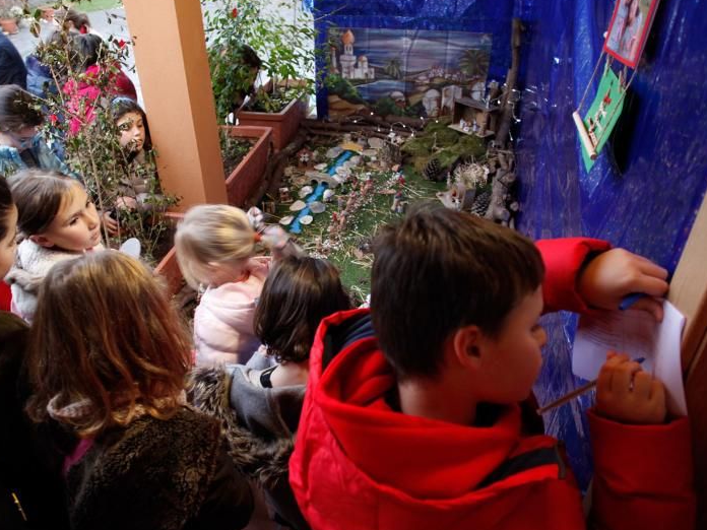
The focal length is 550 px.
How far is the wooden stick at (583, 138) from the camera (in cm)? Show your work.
Edges: (576, 111), (593, 159)
Actual span: about 16.0 cm
Span in the image = sqrt((593 - 576)^2 + (159 - 111)^2) = 51 px
Distance = focal length * actual span / span in the image = 550 * 16.0 / 51 = 172.5 cm
